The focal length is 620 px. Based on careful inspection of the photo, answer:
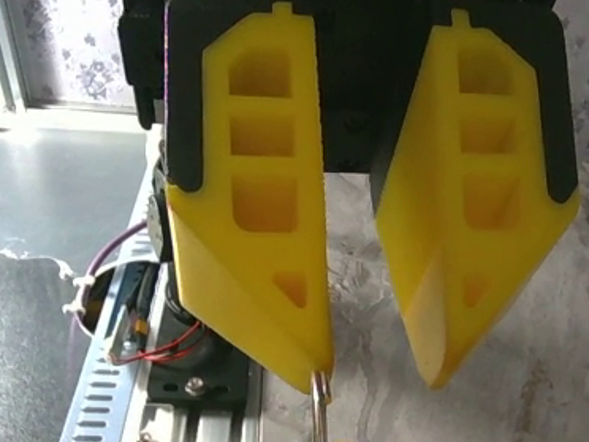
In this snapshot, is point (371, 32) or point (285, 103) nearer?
point (285, 103)

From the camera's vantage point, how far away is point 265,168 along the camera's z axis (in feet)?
0.335

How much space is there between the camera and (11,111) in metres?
0.716

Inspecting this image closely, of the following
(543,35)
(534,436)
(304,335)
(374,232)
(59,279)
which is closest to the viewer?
(304,335)

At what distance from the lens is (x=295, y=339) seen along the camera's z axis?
3.77 inches

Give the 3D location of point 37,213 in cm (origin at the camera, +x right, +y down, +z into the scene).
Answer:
(-23.9, -0.7, 58.2)

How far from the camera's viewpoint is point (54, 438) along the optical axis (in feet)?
1.328

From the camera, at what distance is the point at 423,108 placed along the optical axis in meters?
0.119

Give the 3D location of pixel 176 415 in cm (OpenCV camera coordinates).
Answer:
(-8.1, 13.5, 42.5)

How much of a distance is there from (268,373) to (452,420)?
13.7 centimetres

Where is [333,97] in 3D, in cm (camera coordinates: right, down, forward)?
(1.0, -3.0, 15.2)

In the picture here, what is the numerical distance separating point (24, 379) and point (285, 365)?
1.303 feet

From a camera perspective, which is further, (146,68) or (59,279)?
(59,279)

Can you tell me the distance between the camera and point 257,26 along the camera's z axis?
4.41 inches

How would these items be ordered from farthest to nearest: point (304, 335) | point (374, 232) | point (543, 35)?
point (374, 232)
point (543, 35)
point (304, 335)

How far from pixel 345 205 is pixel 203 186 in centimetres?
52.9

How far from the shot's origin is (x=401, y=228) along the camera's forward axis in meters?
0.131

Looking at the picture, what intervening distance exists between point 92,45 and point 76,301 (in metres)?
0.338

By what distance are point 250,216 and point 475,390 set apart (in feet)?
1.305

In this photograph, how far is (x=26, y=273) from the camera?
519mm

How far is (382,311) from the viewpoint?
0.512 meters

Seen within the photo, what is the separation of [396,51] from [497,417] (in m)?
0.367

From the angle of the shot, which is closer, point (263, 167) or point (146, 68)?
point (263, 167)
